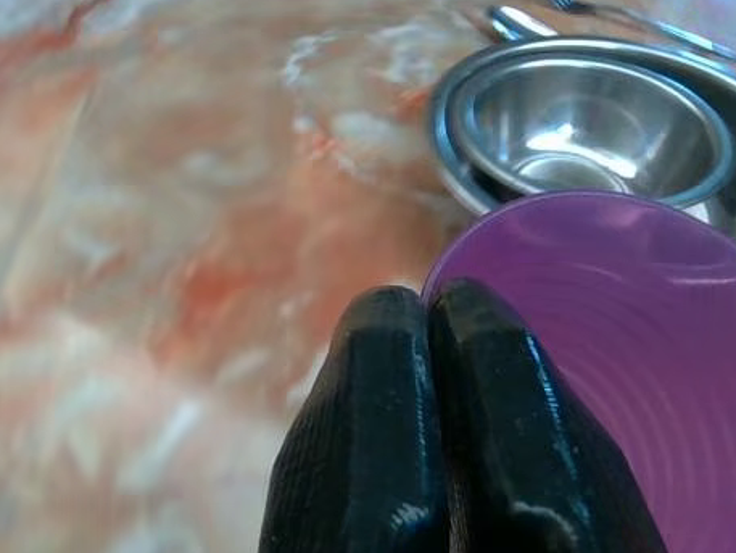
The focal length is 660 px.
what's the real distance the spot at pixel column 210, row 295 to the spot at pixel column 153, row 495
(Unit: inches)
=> 3 in.
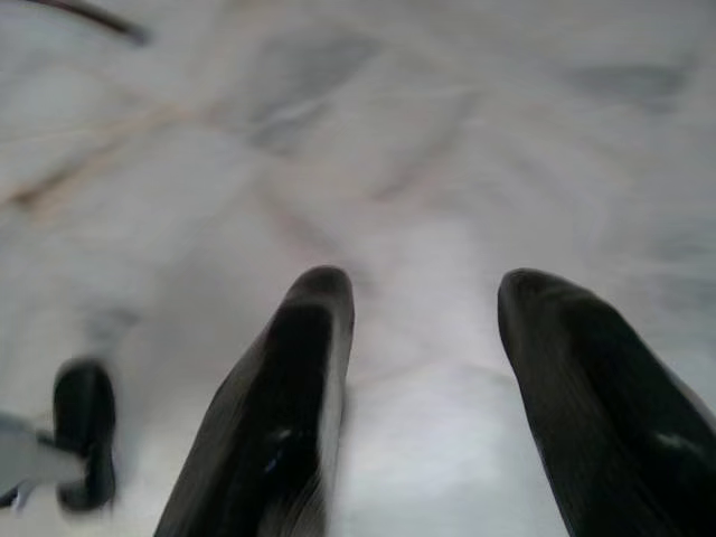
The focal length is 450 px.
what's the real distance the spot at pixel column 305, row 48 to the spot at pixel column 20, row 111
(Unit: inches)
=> 21 in.
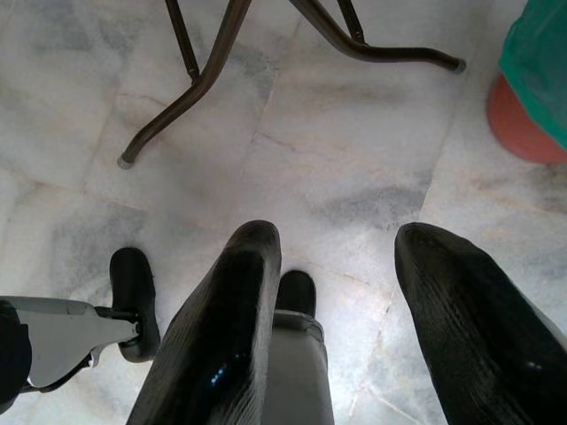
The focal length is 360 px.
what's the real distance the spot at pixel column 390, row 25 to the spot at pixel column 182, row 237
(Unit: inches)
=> 22 in.
